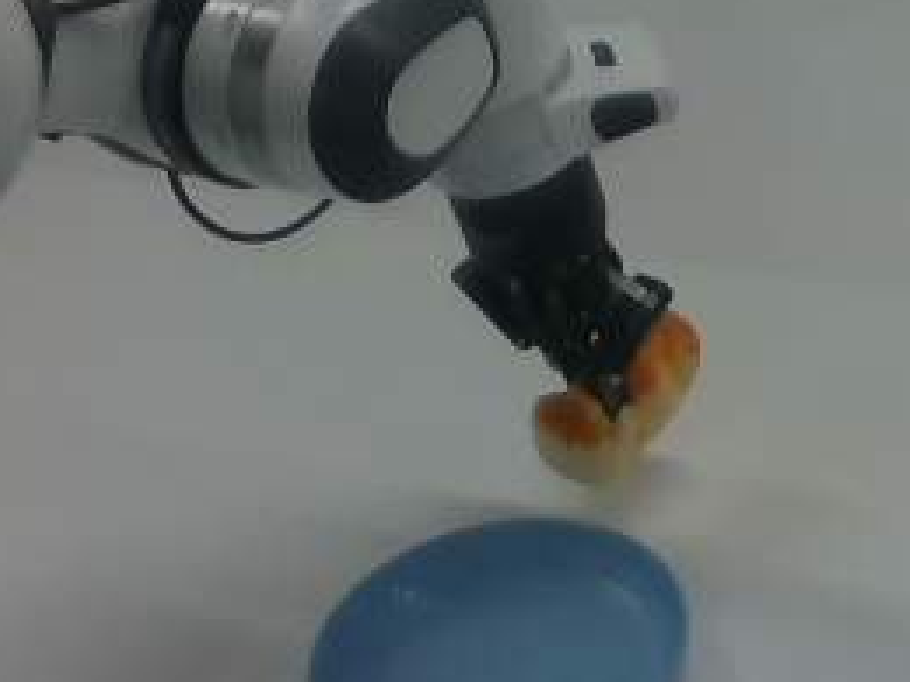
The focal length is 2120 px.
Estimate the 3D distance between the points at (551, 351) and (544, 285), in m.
0.05
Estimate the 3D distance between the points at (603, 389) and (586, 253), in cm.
10.7
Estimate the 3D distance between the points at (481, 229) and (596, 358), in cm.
11.1
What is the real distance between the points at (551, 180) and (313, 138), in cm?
17.3
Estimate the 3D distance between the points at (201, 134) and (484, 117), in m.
0.13
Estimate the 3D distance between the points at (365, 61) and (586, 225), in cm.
19.9
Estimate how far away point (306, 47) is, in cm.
88.2
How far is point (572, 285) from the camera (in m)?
1.08
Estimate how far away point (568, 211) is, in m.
1.04
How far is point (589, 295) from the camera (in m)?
1.08
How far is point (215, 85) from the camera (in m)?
0.91
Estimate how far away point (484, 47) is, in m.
0.93
